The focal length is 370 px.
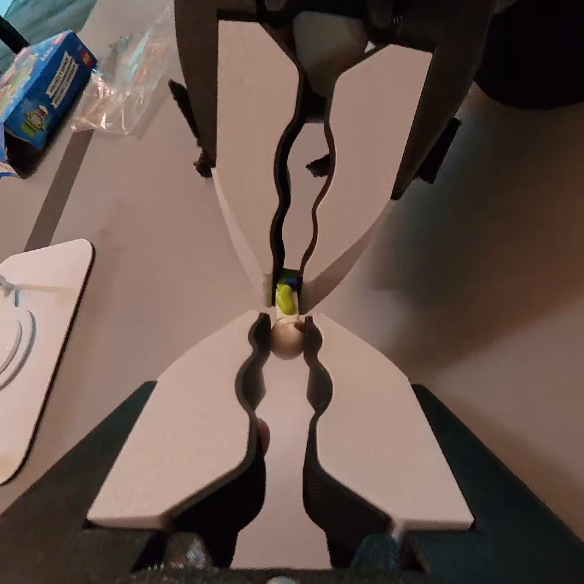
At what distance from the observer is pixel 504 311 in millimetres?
178

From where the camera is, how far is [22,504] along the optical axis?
2.30 inches

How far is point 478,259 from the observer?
0.643ft

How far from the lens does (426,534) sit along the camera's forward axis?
57mm

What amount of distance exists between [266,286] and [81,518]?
101mm

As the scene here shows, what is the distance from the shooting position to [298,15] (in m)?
0.138

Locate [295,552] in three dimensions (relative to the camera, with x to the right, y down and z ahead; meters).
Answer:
(0.002, 0.126, 0.162)

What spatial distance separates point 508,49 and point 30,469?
16.34 inches

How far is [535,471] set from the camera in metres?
0.142

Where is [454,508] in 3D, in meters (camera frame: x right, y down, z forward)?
(0.029, 0.038, 0.061)

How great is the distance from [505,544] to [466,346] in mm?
132

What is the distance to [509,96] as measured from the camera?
9.04 inches

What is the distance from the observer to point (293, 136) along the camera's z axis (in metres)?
0.139

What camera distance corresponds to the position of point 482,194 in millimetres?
213

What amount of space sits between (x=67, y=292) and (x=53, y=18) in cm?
439.3

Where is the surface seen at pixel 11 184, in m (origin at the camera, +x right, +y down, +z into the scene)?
(-0.377, -0.139, 0.519)

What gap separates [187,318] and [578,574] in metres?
0.246
